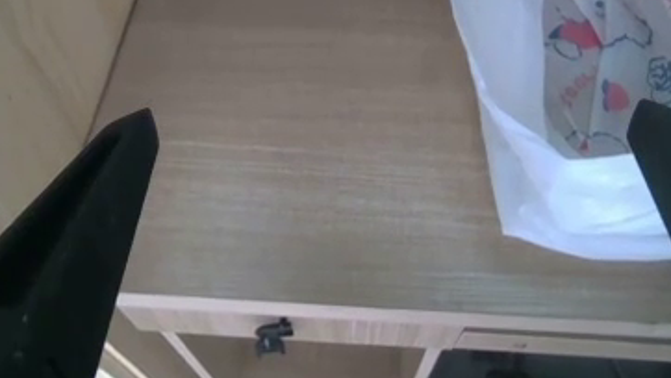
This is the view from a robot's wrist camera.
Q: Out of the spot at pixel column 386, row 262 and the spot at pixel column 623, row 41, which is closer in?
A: That's the spot at pixel column 386, row 262.
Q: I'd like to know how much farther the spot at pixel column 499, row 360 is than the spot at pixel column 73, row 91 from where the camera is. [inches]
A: 24.7 inches.
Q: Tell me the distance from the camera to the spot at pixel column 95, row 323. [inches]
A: It's about 4.0 inches away.
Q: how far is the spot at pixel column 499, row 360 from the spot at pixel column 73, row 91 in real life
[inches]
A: approx 34.3 inches
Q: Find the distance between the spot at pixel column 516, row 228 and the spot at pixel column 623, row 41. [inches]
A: Around 8.8 inches.
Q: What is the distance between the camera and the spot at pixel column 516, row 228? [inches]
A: Approximately 16.9 inches.
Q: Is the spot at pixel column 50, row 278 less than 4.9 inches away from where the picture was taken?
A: Yes.
